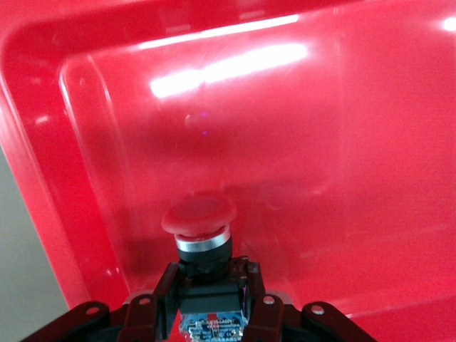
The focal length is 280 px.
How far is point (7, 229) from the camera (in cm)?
17.5
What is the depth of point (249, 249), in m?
0.189
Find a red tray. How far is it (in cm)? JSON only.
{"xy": [308, 110], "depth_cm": 16.9}
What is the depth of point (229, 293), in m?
0.140
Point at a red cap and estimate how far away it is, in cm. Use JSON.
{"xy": [200, 215], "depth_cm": 14.2}
